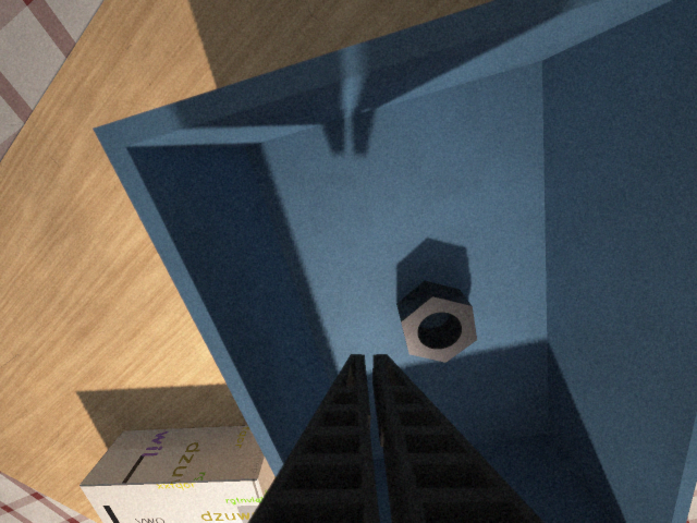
Prompt: Measure how much further back the bin at (468,209) is relative to the spot at (596,43). [inches] Just the number.
Response: 2

Prompt: For this image, determine the depth of the spot at (112,479). [inches] Just the number.
Response: 8

Prompt: Say how far the box at (180,476) is from the spot at (247,160). [inches] Just the number.
Response: 8

Prompt: I need to know which of the box at (180,476) and the spot at (247,160) is farther from the camera.
Response: box at (180,476)

Prompt: Give me the depth of the nut at (440,336). [inches] Just the number.
Response: 7

